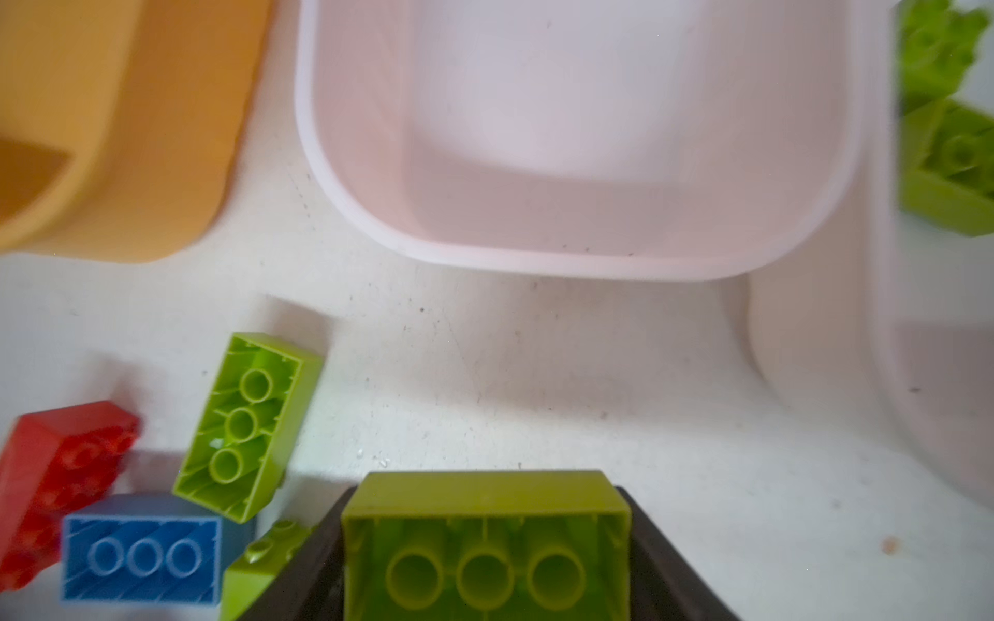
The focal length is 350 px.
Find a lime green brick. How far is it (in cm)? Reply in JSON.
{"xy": [250, 574], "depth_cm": 12.8}
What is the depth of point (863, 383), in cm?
10.1
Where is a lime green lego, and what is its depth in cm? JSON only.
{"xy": [467, 546], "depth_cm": 7.4}
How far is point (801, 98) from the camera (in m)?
0.112
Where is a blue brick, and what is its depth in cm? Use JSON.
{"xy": [150, 548], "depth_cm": 14.2}
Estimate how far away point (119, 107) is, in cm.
10.4
